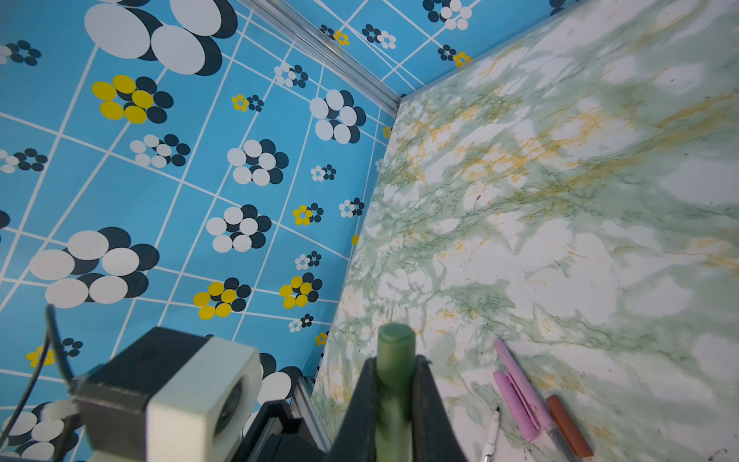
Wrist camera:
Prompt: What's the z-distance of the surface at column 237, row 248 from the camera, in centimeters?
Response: 55.9 cm.

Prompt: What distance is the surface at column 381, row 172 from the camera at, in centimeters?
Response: 64.0 cm.

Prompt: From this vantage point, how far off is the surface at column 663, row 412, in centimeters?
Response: 18.5 cm.

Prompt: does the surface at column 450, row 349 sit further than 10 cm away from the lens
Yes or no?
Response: Yes.

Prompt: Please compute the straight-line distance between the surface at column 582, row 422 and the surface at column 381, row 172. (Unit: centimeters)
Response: 53.8 cm.

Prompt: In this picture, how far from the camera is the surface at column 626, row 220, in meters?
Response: 0.235 m.

